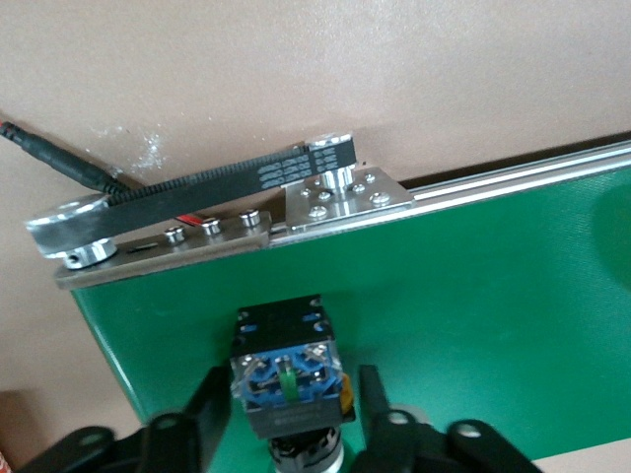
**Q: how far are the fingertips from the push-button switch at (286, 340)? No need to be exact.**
Around 5 centimeters to the push-button switch at (286, 340).

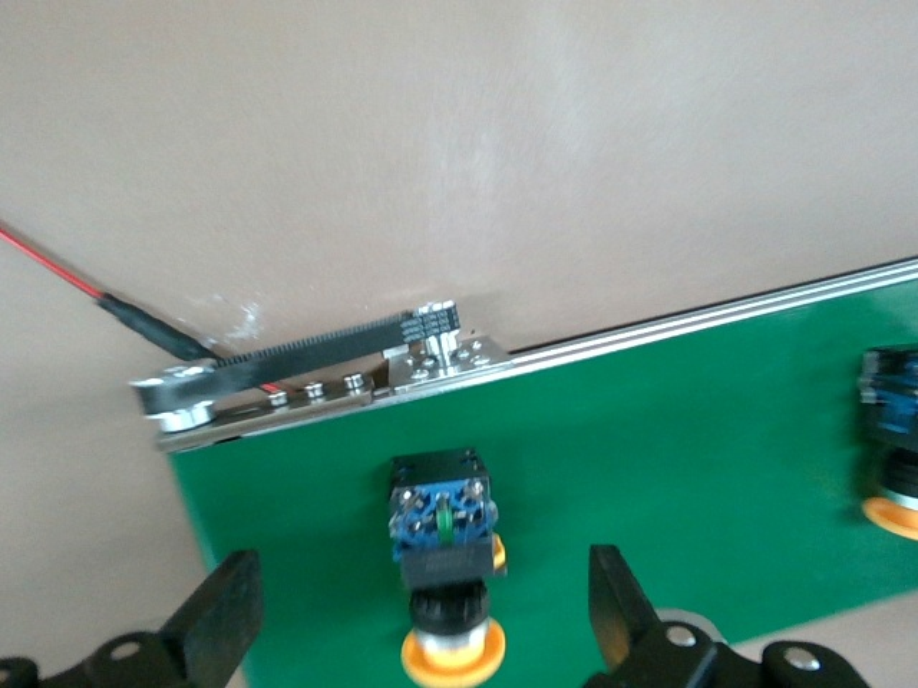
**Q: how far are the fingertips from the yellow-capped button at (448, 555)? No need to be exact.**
Around 2 centimeters to the yellow-capped button at (448, 555).

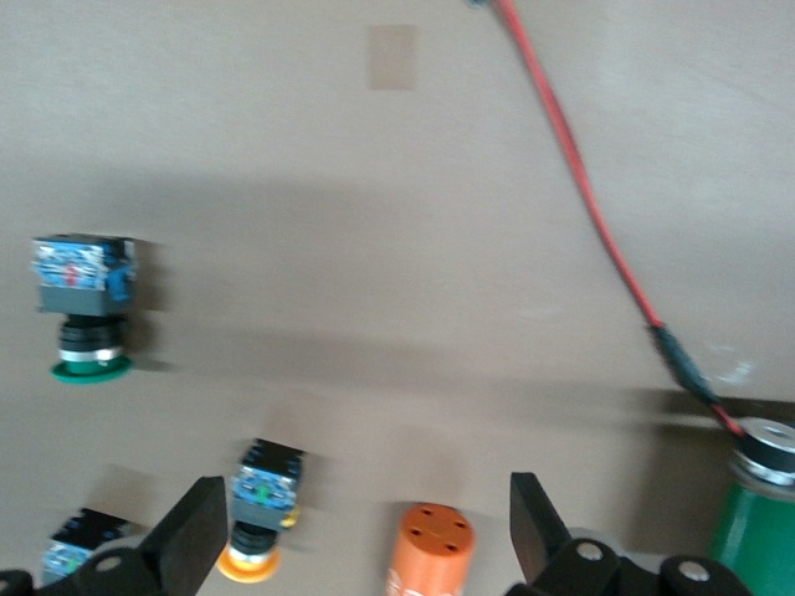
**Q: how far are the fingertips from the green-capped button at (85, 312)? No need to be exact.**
Around 19 centimeters to the green-capped button at (85, 312).

